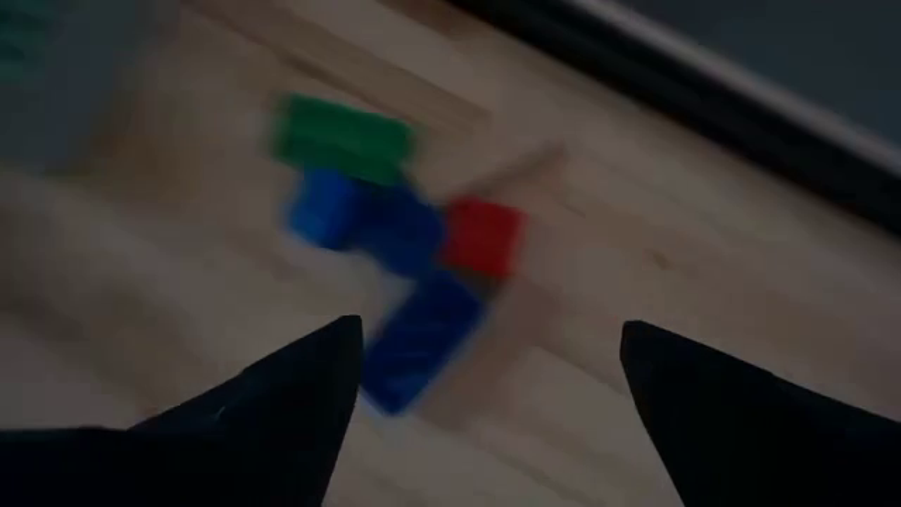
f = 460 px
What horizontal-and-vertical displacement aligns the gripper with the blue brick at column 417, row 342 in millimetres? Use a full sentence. Depth aside, aligning with the blue brick at column 417, row 342 needs a move of 27 millimeters to the left and 51 millimeters down.
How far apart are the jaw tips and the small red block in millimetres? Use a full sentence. The small red block lies roughly 103 millimeters from the fingertips.
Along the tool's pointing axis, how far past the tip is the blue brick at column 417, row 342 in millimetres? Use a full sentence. For the fingertips to be even with the blue brick at column 417, row 342, the arm must advance 80 millimeters.
